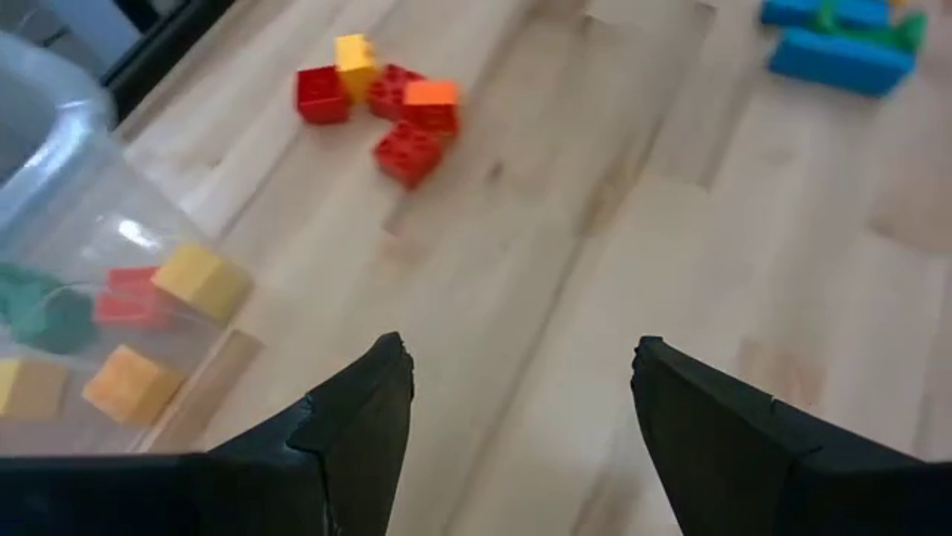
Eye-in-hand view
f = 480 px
* **width of the yellow block at pixel (x=197, y=276):** 1.2 inches.
* **width of the small orange studded block at pixel (x=130, y=389):** 1.5 inches.
* **length of the yellow block at pixel (x=197, y=276):** 1.9 inches.
